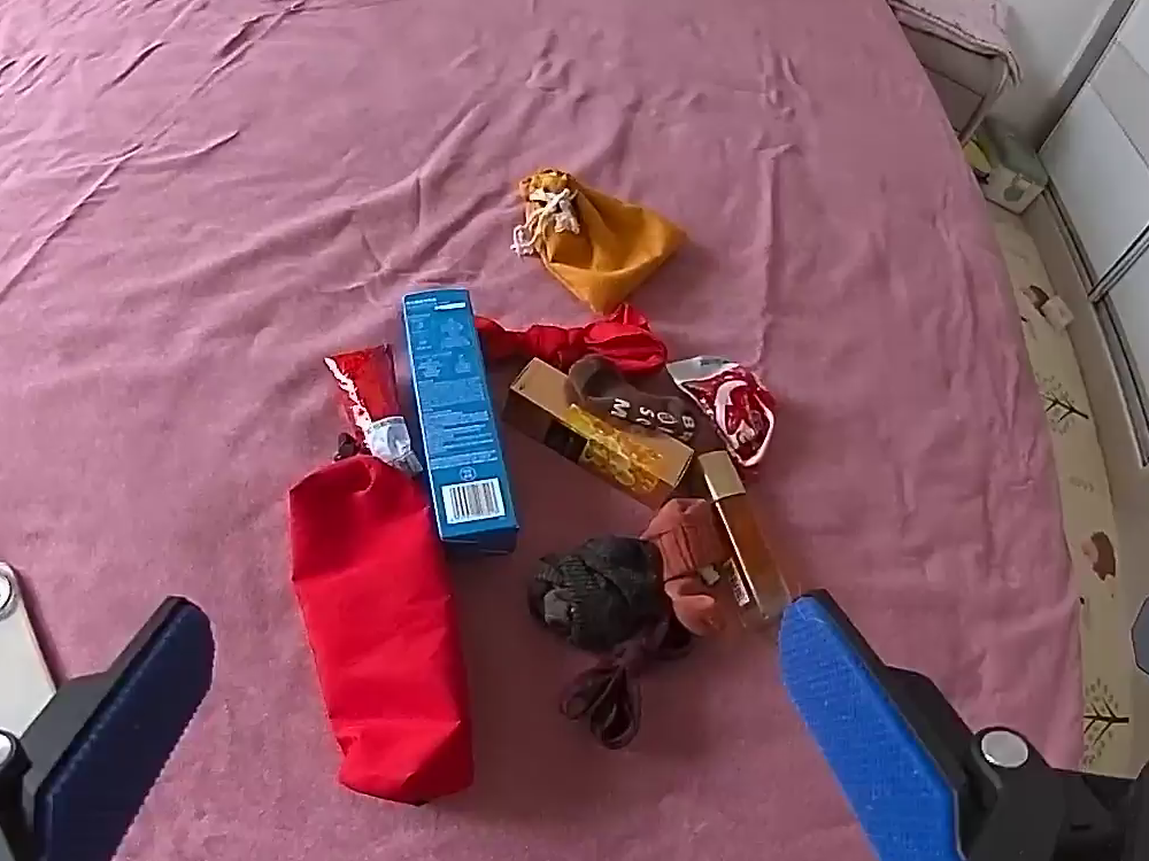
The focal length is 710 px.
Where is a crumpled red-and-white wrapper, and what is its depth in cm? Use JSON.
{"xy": [735, 409], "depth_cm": 49.0}
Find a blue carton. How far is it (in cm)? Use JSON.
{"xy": [456, 432], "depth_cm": 42.8}
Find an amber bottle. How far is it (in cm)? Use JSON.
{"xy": [747, 547], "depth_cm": 43.5}
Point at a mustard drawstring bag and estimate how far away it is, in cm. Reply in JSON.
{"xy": [603, 242], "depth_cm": 57.4}
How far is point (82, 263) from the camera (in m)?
0.519
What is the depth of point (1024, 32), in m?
1.488
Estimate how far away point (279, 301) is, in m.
0.524
